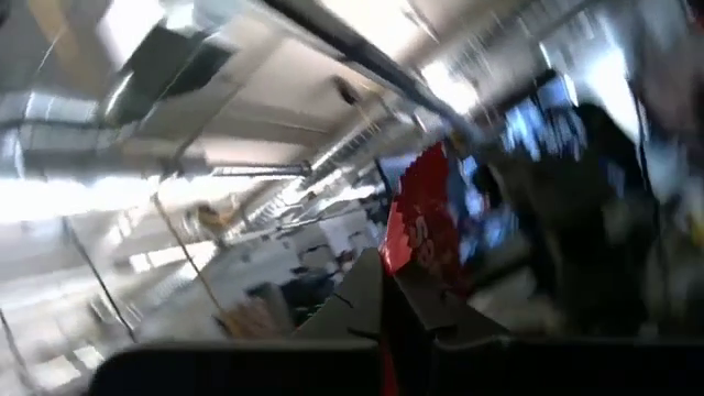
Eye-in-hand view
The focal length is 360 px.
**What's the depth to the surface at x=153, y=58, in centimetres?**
Depth: 204.2 cm.

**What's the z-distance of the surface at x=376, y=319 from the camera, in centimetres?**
6.2 cm, roughly.

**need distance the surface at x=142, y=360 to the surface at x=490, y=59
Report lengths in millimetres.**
3495 mm or so.

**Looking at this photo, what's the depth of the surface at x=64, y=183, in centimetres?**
Close to 248.3 cm.

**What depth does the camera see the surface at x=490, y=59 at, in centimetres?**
Estimated at 307.4 cm.

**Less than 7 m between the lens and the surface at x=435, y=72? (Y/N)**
Y

